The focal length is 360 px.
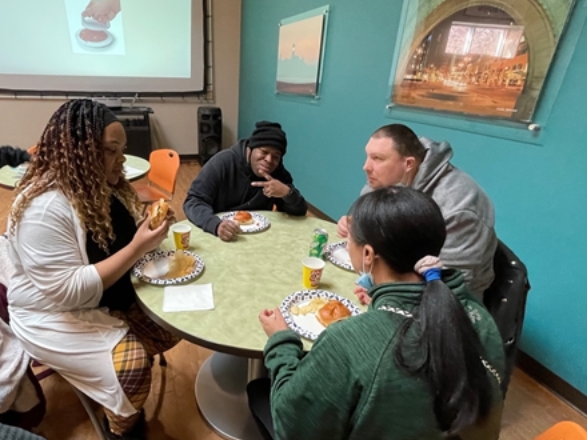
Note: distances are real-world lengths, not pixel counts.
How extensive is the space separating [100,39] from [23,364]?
4662mm

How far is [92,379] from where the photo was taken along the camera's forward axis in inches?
41.9

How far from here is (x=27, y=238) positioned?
3.06 ft

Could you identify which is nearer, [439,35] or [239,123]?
[439,35]

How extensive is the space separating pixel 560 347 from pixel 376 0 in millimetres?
2503

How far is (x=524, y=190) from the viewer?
200cm

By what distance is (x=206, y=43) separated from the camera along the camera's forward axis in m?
5.11

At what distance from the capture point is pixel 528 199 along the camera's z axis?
6.51 ft

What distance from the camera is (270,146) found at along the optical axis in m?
1.81

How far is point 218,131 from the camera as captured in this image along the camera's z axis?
5.28 meters

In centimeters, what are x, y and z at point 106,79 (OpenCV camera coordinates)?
(-256, -190, 461)

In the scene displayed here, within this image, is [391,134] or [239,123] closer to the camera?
[391,134]

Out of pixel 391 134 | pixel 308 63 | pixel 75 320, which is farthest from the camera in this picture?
pixel 308 63

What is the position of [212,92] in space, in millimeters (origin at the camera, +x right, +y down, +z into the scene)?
(-1280, -1952, 5450)

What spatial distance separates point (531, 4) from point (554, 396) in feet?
6.16

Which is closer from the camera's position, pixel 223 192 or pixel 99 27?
pixel 223 192

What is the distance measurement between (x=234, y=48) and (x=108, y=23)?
5.74ft

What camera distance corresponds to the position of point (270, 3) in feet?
14.2

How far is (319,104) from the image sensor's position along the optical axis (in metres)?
3.57

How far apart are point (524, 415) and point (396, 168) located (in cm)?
130

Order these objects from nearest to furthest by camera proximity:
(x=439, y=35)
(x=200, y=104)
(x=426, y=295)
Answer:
(x=426, y=295) < (x=439, y=35) < (x=200, y=104)

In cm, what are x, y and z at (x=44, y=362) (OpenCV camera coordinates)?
(-82, 47, 106)

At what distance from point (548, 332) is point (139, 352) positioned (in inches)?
75.5
